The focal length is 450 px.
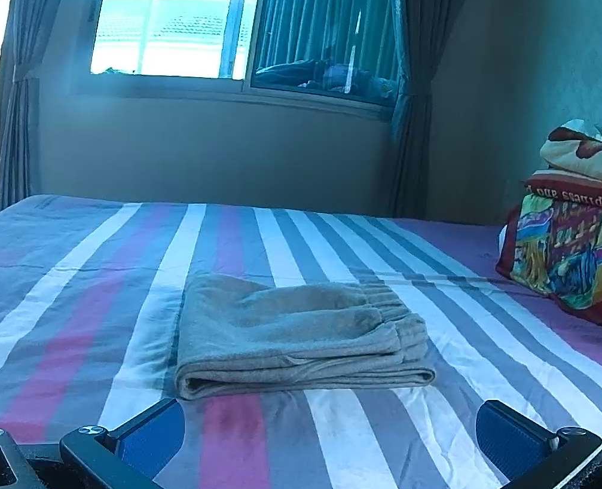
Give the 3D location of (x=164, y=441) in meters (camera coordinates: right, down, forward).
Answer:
(-0.040, 0.055, 0.116)

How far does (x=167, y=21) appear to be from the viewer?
2.064 metres

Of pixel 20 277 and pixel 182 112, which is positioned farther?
pixel 182 112

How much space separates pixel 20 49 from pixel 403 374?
2081mm

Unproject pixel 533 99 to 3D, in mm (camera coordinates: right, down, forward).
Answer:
(1060, -707, 1821)

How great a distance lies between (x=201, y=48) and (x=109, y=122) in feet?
2.053

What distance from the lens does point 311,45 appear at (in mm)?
2352

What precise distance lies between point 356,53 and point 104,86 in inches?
53.90

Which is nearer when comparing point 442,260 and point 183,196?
point 442,260

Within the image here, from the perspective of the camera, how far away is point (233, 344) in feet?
1.568

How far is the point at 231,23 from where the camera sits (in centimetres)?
214.5

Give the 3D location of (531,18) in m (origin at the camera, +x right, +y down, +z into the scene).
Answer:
(1.086, -1.150, 1.793)

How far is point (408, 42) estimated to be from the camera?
2053 millimetres

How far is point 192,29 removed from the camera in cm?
211.2

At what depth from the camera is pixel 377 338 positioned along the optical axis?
49.2 cm

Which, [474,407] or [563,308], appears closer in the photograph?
[474,407]

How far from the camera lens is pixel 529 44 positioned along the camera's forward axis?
71.91 inches

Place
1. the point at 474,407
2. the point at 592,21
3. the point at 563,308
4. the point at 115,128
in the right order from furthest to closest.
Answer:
1. the point at 115,128
2. the point at 592,21
3. the point at 563,308
4. the point at 474,407

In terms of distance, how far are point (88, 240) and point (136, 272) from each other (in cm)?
24.8

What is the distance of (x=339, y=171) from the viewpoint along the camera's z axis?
2.233 m

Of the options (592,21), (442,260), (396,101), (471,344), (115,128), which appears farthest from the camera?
(396,101)

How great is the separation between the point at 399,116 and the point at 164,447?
87.47 inches

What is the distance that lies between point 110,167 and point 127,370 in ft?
5.628
